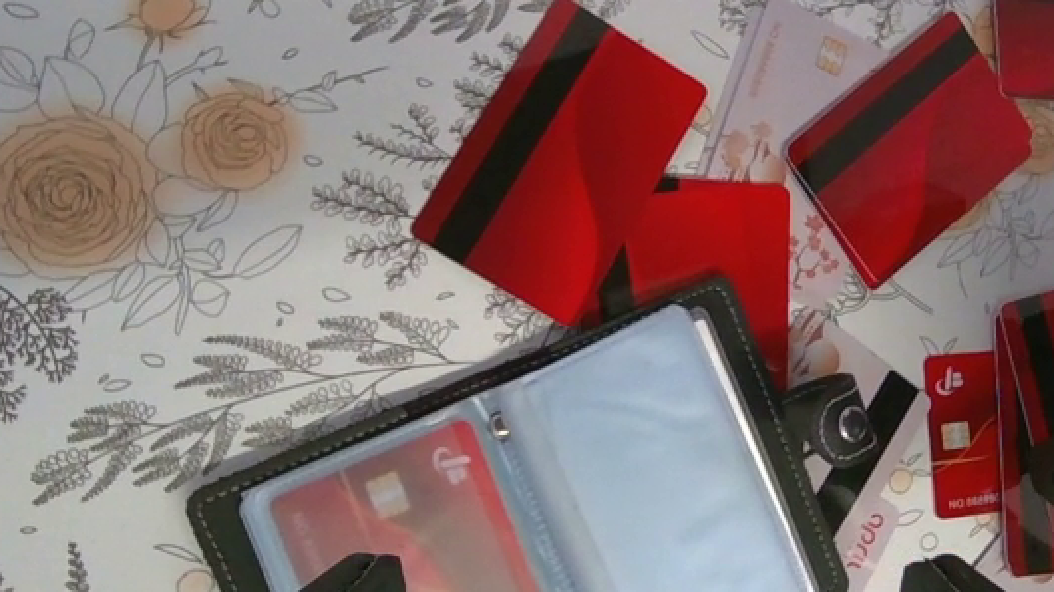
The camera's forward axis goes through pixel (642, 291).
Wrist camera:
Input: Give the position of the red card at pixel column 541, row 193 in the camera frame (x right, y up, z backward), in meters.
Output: (-0.029, 0.028, -0.249)
